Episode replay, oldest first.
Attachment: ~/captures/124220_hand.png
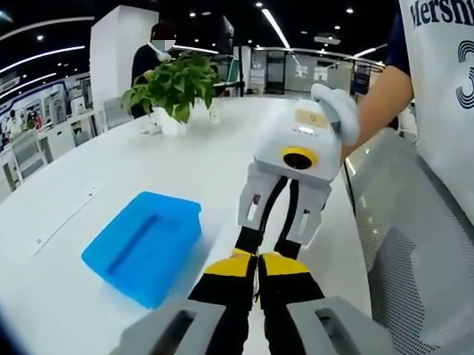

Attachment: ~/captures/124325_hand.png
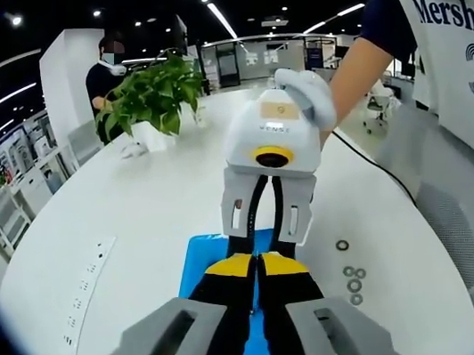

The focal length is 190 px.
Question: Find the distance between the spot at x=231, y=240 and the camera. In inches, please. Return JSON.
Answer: {"answer_in": 6.4}

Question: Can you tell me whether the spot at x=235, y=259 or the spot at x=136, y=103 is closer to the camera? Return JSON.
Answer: {"answer": "spot at x=235, y=259"}

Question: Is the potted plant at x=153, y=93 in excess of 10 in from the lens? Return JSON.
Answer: {"answer": true}

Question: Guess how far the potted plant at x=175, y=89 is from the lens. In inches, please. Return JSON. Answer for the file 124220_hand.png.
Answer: {"answer_in": 23.1}

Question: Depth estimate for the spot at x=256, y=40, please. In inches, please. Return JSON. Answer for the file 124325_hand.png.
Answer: {"answer_in": 185.1}

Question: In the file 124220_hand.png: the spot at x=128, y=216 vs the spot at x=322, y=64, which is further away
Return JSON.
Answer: {"answer": "spot at x=322, y=64"}

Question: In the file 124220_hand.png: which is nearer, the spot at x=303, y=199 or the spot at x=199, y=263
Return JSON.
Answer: {"answer": "spot at x=303, y=199"}

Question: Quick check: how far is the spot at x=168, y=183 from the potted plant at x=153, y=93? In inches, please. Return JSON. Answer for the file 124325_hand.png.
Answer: {"answer_in": 10.5}

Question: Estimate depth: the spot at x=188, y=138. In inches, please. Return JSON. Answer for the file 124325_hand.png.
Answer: {"answer_in": 27.1}

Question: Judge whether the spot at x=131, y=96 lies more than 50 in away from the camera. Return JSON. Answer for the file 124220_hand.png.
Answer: {"answer": false}

